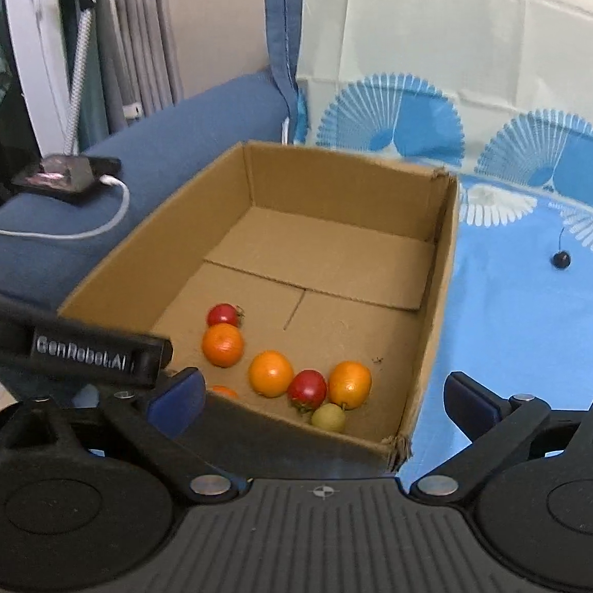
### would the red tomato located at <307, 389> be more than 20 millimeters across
Yep.

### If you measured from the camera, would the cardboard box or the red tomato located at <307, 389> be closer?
Looks like the red tomato.

